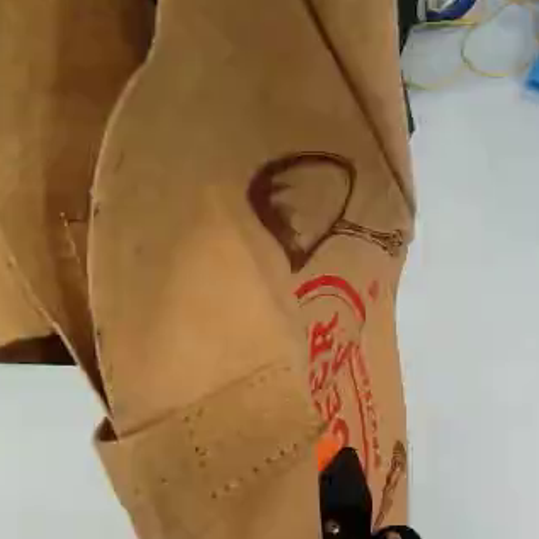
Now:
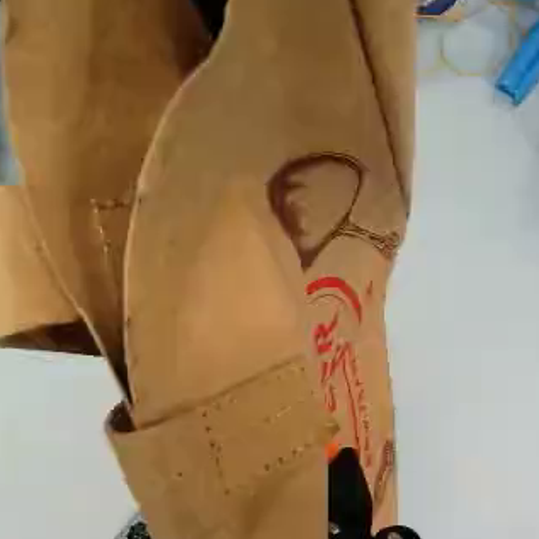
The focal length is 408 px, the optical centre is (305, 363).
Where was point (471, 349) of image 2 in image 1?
[531, 370]
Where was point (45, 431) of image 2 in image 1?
[69, 489]
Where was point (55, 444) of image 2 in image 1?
[79, 503]
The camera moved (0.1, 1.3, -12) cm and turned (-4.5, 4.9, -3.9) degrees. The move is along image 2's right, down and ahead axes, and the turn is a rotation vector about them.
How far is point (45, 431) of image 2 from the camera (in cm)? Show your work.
Same point in image 1: (69, 489)
Lens distortion: small
Without the rotation = (69, 489) rotated by (4.5, -4.9, 3.9) degrees = (18, 443)
Disparity in x = 18 - 45 = -27 px
Pixels from centre = 18 - 305 = -287 px
Depth = (focal length · move right - pixels from centre · move ahead) / disparity = (408 · 0.1 - (-287) · (-12)) / (-27) = (40.8 - 3444) / (-27) = -3403.2 / (-27) = 126.0 cm
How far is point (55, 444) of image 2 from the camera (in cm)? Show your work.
Same point in image 1: (79, 503)
Lens distortion: small
Without the rotation = (79, 503) rotated by (4.5, -4.9, 3.9) degrees = (29, 457)
Disparity in x = 29 - 55 = -26 px
Pixels from centre = 29 - 305 = -276 px
Depth = (focal length · move right - pixels from centre · move ahead) / disparity = (408 · 0.1 - (-276) · (-12)) / (-26) = (40.8 - 3312) / (-26) = -3271.2 / (-26) = 125.8 cm
